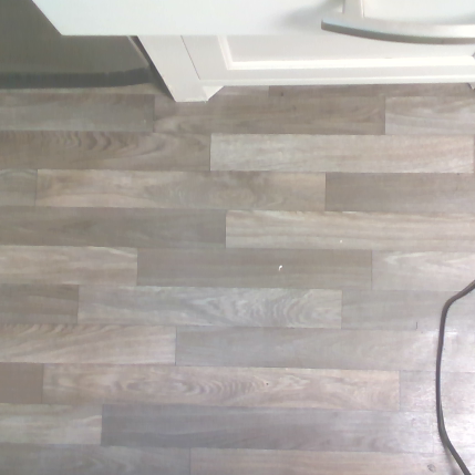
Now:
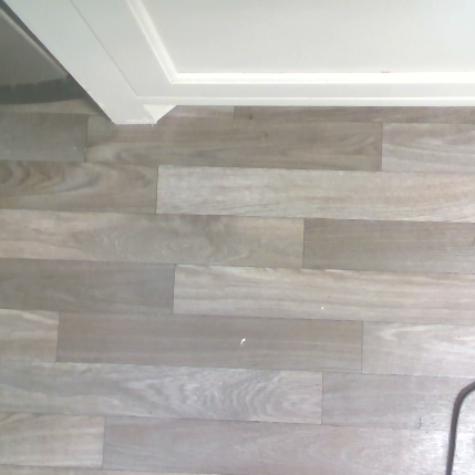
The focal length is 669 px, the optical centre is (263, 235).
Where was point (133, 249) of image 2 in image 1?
[193, 199]
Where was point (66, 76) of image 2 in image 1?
[149, 66]
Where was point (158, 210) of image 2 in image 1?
[212, 168]
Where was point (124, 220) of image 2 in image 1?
[185, 177]
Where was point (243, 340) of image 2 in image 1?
[280, 267]
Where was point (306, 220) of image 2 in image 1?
[327, 174]
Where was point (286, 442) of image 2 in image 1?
[314, 342]
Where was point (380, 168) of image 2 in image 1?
[384, 132]
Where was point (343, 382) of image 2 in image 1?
[358, 297]
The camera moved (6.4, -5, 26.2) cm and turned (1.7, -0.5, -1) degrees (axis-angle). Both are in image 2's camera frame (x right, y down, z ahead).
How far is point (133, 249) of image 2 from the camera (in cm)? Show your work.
In image 1: (193, 199)
Lens distortion: small
Corrected for the turn = (193, 199) rotated by (-1.7, 0.5, 1) degrees = (199, 218)
Shift in x = 199 − 133 = 66 px
Pixels from centre = 199 − 263 = -64 px
Depth = (focal length × move right − pixels from centre × move ahead) ÷ shift = (669 × 6.4 − (-64) × 26.2) ÷ 66 = (4281.6 − (-1676.8)) ÷ 66 = 5958.4 ÷ 66 = 90.3 cm
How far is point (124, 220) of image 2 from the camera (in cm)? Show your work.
In image 1: (185, 177)
Lens distortion: small
Corrected for the turn = (185, 177) rotated by (-1.7, 0.5, 1) degrees = (192, 196)
Shift in x = 192 − 124 = 68 px
Pixels from centre = 192 − 263 = -71 px
Depth = (focal length × move right − pixels from centre × move ahead) ÷ shift = (669 × 6.4 − (-71) × 26.2) ÷ 68 = (4281.6 − (-1860.2)) ÷ 68 = 6141.8 ÷ 68 = 90.3 cm
